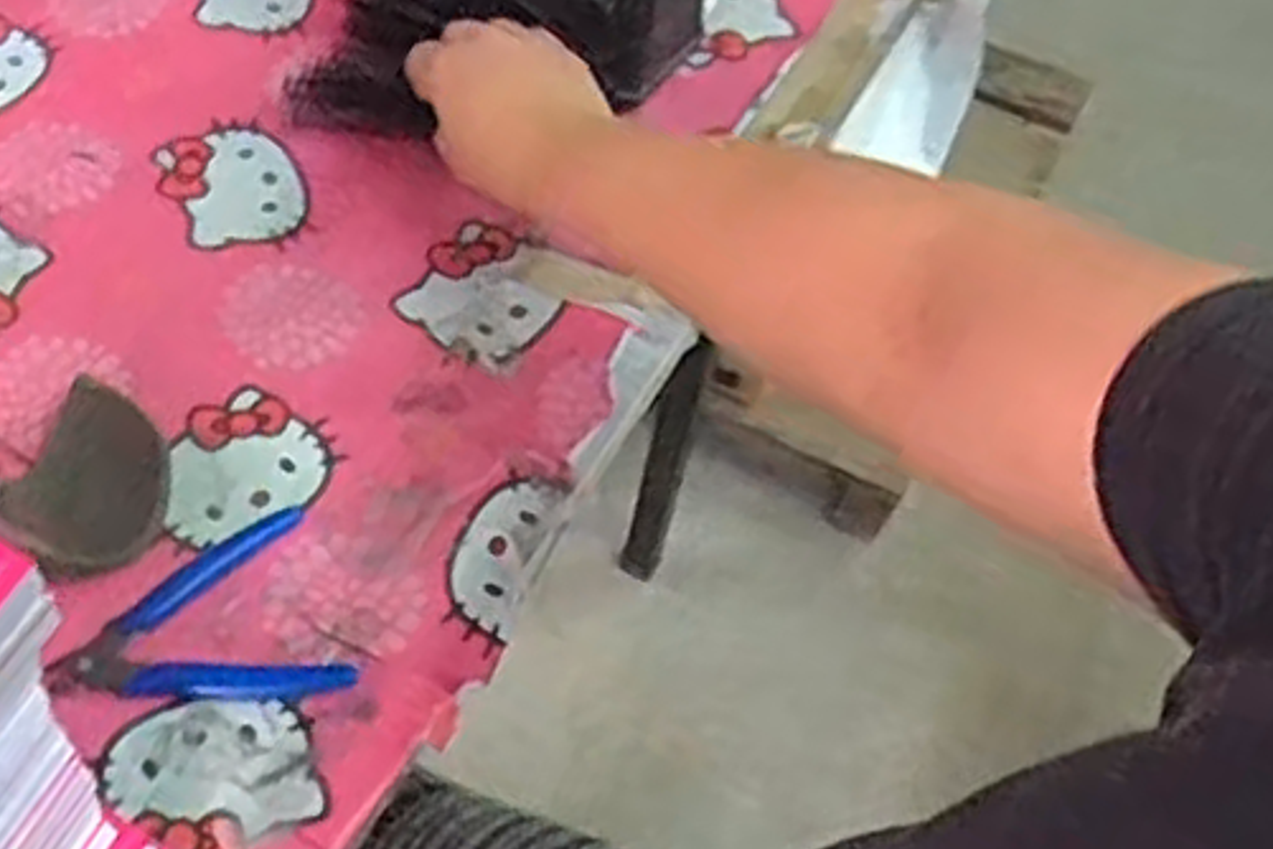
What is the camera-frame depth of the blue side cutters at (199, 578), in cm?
60.5
